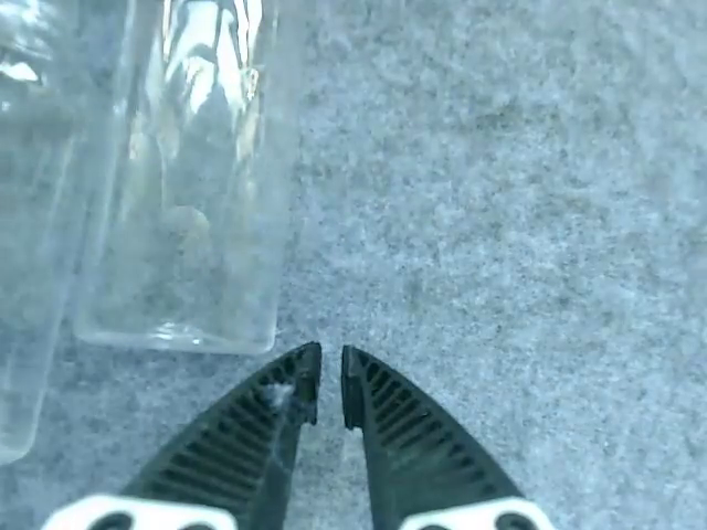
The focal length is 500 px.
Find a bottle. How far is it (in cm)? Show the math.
Position in the image: (182, 262)
Endpoints: (108, 162), (287, 182)
Apparent span = sqrt((287 - 108)**2 + (182 - 162)**2) = 180 px
Real span ~ 4.8 cm
Distance = focal length * real span / apparent span = 500 * 4.8 / 180 = 13.3 cm
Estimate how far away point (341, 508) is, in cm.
12.9
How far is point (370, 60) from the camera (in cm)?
14.4
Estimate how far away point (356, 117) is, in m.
0.142
